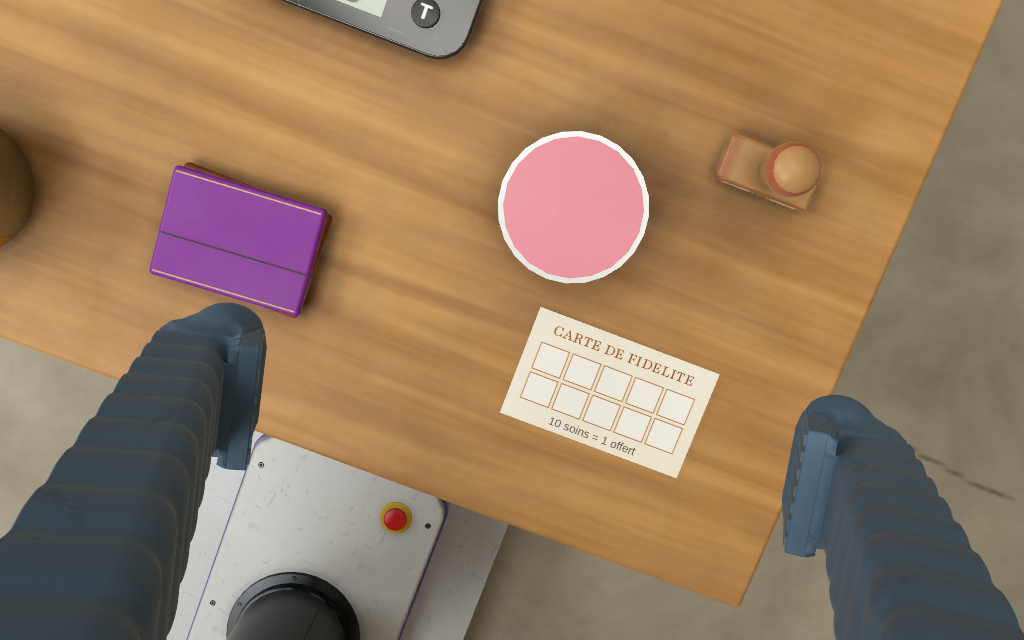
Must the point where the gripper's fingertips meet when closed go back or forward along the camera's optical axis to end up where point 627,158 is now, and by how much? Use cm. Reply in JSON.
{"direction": "forward", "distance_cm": 21.8}

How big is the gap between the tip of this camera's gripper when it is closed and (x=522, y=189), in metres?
0.246

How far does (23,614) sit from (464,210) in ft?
1.628

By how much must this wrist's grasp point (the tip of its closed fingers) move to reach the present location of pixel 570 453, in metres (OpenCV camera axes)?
(0.035, 0.057, 0.306)

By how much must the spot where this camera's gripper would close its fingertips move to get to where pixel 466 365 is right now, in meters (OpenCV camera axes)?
(-0.035, -0.003, 0.299)

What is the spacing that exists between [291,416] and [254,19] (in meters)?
0.258

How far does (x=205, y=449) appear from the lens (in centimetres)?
21.2

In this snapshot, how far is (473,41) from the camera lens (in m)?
0.572

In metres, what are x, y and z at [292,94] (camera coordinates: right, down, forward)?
(-0.141, -0.144, 0.578)

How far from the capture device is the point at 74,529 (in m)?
0.128

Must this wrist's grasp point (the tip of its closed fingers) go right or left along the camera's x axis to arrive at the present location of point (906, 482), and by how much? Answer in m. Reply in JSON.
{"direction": "right", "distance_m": 0.094}

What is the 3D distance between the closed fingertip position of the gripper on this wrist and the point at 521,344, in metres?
0.297

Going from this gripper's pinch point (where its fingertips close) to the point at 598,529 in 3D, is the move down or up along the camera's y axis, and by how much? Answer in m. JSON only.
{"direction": "down", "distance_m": 0.109}

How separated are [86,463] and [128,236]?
1.580 ft

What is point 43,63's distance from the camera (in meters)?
0.577

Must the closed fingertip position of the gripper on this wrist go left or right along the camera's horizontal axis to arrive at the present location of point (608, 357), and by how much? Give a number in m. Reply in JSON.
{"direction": "right", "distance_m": 0.059}

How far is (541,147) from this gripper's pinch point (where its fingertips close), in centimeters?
25.5

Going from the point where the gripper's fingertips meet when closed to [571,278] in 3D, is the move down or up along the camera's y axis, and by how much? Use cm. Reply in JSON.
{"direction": "up", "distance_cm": 5.7}

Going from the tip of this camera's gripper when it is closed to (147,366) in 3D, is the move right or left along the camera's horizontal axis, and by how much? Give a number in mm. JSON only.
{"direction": "left", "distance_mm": 96}

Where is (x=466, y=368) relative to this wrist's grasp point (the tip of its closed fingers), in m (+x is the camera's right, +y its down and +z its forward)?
(-0.035, -0.001, 0.299)
